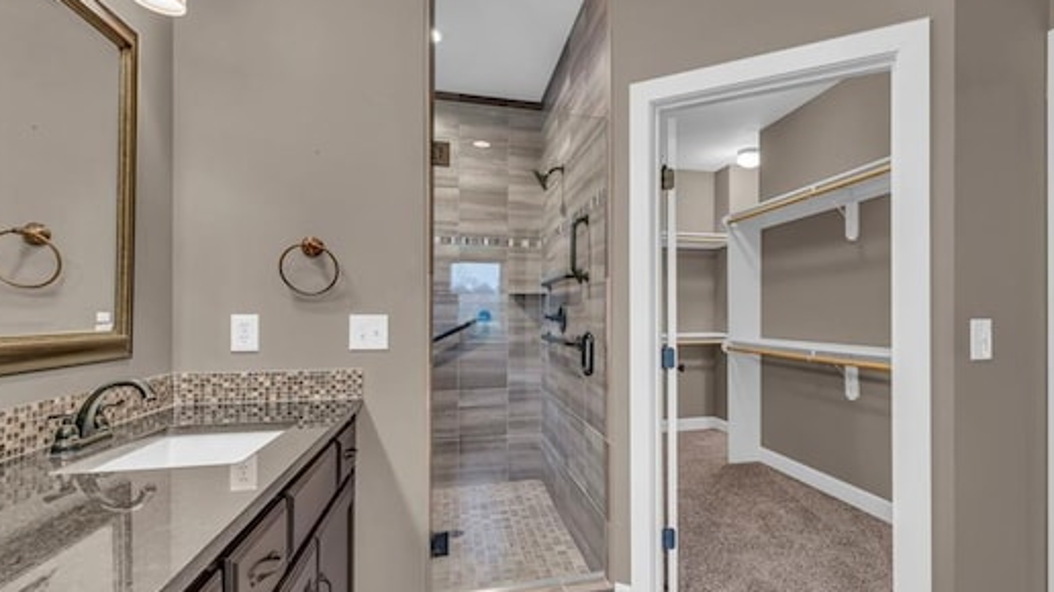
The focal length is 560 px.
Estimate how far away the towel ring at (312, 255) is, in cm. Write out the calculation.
Edge pixels: (276, 267), (341, 267)
True span ~ 23.2 cm
Span in the image = 341 - 276 = 65 px
Depth = focal length * true span / span in the image = 560 * 23.2 / 65 = 199.9 cm
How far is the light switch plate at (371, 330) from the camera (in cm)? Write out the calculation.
Edge pixels: (348, 332), (389, 332)
True span ~ 15.1 cm
Span in the image = 389 - 348 = 41 px
Depth = focal length * true span / span in the image = 560 * 15.1 / 41 = 206.2 cm
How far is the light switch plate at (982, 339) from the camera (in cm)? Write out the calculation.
Edge pixels: (981, 317), (981, 361)
True span ~ 13.8 cm
Span in the image = 361 - 317 = 44 px
Depth = focal length * true span / span in the image = 560 * 13.8 / 44 = 175.6 cm
